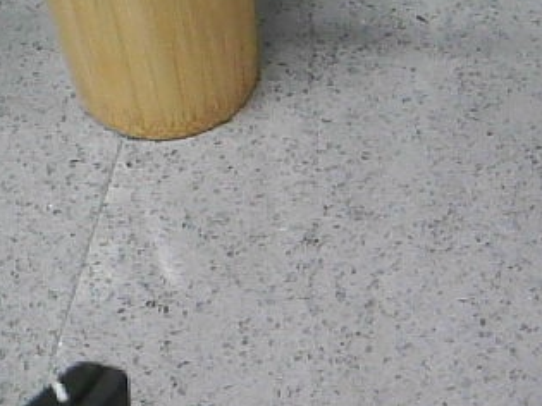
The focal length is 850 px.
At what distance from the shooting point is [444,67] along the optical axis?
38.0 centimetres

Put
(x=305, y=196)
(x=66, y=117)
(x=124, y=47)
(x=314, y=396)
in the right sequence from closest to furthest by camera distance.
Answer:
(x=314, y=396), (x=124, y=47), (x=305, y=196), (x=66, y=117)

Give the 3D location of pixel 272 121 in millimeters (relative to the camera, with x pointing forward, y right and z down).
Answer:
(366, 1, -35)

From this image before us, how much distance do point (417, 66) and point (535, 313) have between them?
5.17 inches

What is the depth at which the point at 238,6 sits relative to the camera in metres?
0.327

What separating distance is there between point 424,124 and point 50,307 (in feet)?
0.550

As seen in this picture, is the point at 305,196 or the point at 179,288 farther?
the point at 305,196

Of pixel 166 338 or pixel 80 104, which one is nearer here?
pixel 166 338

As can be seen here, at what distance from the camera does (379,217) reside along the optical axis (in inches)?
13.18

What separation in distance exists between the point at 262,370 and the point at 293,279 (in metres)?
0.038

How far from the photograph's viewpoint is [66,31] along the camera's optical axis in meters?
0.330

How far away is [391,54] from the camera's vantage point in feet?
1.268

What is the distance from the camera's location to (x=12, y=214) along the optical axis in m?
0.345

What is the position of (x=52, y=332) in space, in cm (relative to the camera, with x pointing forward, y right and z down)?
(31.4, -7.8, 4.6)

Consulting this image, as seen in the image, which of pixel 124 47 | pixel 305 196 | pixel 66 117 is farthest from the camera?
pixel 66 117

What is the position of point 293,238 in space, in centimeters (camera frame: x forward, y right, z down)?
(33.1, 0.9, 1.4)

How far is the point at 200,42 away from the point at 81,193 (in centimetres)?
7.9

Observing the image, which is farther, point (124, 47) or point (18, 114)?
point (18, 114)

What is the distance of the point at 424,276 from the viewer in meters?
0.318

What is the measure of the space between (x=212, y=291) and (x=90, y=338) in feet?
0.150

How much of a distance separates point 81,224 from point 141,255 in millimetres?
29

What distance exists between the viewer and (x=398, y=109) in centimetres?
36.7

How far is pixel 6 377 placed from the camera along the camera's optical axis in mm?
305
